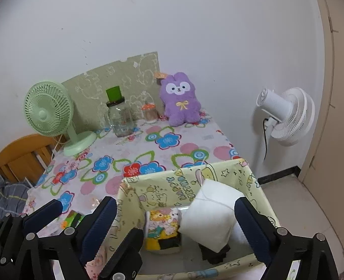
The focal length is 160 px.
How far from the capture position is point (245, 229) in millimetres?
81

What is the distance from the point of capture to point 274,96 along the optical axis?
20.90 inches

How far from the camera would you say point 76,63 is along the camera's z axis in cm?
53.0

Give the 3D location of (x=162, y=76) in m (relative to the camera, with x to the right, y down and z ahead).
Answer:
(-0.039, -0.259, 0.601)

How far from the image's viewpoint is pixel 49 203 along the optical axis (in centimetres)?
11.3

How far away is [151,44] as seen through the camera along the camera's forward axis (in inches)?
21.54

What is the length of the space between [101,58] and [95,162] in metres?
0.430

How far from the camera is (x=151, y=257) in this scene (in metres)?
0.193

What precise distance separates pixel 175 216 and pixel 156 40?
2.027ft

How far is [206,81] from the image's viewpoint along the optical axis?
0.648 meters

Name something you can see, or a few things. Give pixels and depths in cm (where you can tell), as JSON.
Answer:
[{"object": "yellow cartoon pack", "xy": [164, 230], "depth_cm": 21.1}, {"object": "pale yellow cartoon-print fabric bin", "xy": [265, 194]}]

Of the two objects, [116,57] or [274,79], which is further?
[274,79]

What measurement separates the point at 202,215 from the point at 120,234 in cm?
11.1

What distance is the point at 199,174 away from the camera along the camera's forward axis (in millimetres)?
228

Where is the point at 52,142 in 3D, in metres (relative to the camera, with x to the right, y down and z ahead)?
(-0.631, -0.002, 0.650)

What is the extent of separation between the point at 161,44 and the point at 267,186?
48.12 inches

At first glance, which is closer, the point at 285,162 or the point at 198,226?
the point at 198,226

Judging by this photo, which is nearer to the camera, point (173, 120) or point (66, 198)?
point (66, 198)
